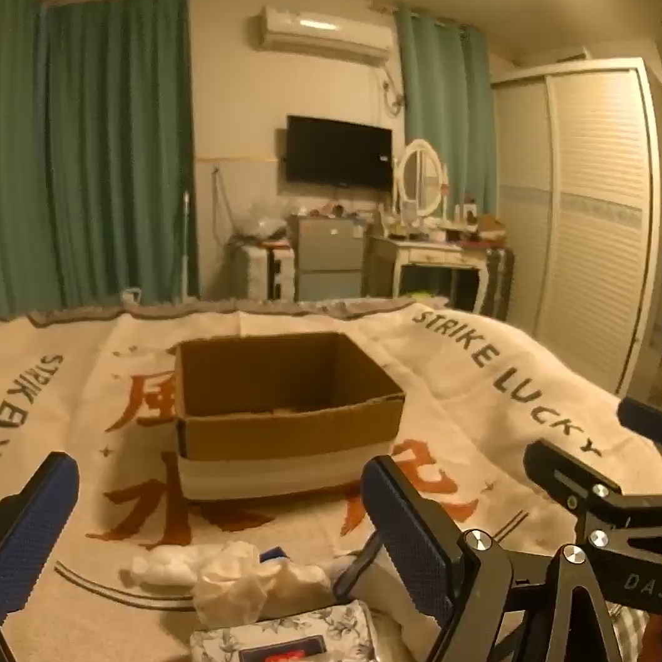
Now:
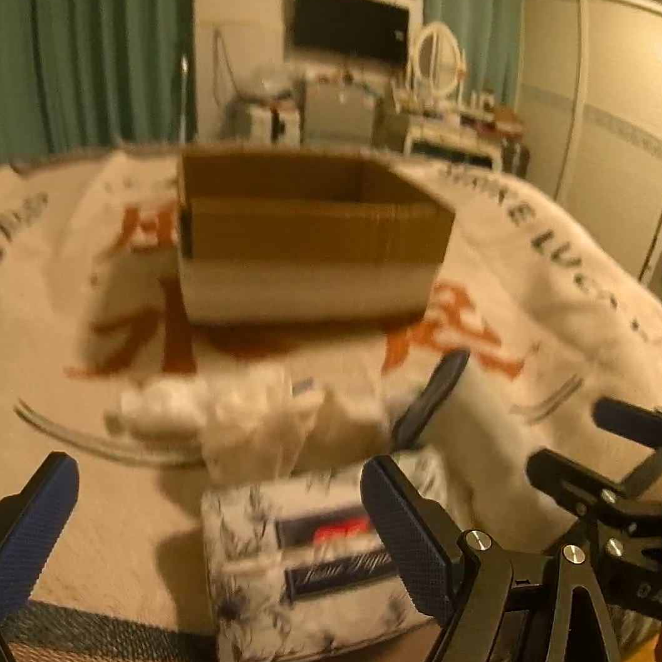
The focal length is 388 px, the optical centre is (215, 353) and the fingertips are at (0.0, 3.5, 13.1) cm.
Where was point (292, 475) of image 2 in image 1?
[257, 620]
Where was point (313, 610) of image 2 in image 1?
out of view
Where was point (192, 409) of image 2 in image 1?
[187, 570]
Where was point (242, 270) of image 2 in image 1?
[226, 465]
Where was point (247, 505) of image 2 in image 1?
[221, 641]
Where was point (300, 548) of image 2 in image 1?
out of view
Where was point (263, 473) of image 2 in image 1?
[237, 619]
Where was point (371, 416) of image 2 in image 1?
[316, 578]
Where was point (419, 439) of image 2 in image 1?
[349, 594]
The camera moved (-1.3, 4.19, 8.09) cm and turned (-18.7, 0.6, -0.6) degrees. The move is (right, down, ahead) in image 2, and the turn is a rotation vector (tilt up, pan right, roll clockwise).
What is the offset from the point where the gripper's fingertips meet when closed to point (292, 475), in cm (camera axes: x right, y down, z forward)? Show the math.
Match in image 1: (257, 620)
Lens distortion: too large to triangulate
Depth by eye ≈ 19.0 cm
Right of the camera ≈ 4.0 cm
Down from the camera ≈ 6.3 cm
From the fingertips = (right, down, depth) - fingertips = (4.0, 6.3, 19.0) - (0.0, 3.5, 13.1) = (4.0, 2.8, 5.9) cm
Between the fingers? no
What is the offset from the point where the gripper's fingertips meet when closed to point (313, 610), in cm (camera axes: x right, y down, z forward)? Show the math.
Match in image 1: out of view, so can't triangulate
Depth by eye ≈ 11.9 cm
Right of the camera ≈ 3.7 cm
Down from the camera ≈ 9.7 cm
From the fingertips = (right, down, depth) - fingertips = (3.7, 9.7, 11.9) - (0.0, 3.5, 13.1) = (3.7, 6.2, -1.2) cm
Between the fingers? no
